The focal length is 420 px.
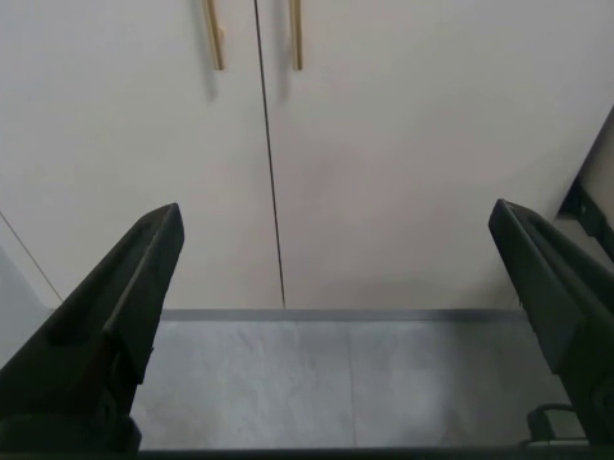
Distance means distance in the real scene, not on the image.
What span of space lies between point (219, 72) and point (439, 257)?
0.433 meters

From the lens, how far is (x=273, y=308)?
765 millimetres

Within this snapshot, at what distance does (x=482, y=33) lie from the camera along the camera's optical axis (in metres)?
0.432

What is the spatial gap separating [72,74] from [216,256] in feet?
1.036

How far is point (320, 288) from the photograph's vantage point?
726 mm

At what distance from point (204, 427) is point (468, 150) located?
2.021ft

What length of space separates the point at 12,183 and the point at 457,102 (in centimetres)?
57.2

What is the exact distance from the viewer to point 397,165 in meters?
0.547

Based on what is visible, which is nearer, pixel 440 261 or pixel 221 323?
pixel 440 261

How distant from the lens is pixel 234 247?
2.132ft

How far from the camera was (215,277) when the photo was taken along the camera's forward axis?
699mm

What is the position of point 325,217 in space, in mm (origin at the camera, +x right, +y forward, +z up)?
(27, 610, 18)

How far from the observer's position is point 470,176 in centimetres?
56.0

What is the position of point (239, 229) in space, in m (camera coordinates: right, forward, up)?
(-0.099, 0.623, 0.001)

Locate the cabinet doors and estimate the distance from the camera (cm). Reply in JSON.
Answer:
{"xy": [276, 137], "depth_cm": 51.6}

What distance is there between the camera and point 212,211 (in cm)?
59.7

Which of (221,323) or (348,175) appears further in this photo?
(221,323)

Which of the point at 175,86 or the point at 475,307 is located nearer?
the point at 175,86
